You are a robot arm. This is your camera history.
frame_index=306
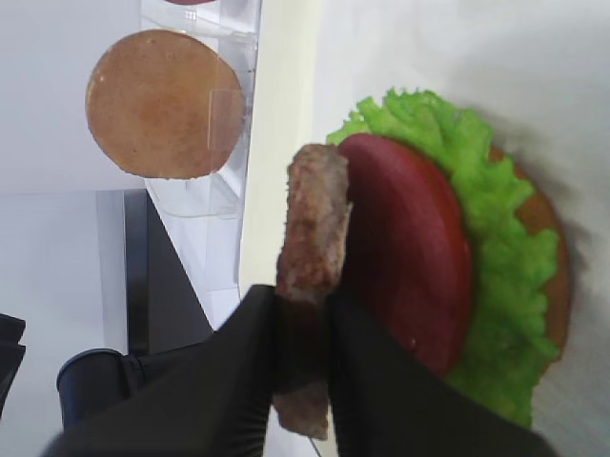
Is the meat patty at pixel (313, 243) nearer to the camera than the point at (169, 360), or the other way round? The meat patty at pixel (313, 243)
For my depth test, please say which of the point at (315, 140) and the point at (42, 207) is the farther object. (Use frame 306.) The point at (42, 207)
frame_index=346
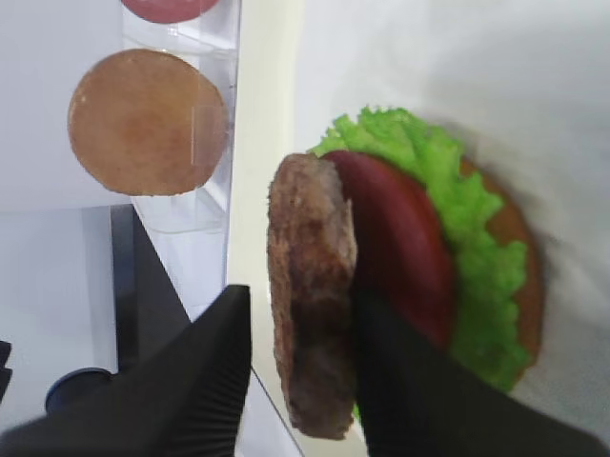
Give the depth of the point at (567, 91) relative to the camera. Around 114 mm
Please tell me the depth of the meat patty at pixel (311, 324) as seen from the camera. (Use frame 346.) Around 114 mm
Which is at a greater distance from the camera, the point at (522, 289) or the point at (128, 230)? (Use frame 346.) The point at (128, 230)
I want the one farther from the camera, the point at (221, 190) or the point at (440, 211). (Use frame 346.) The point at (221, 190)
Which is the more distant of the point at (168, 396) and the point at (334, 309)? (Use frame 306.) The point at (334, 309)
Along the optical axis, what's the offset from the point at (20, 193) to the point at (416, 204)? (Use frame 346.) Around -556 mm
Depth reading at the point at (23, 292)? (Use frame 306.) Around 1169 mm
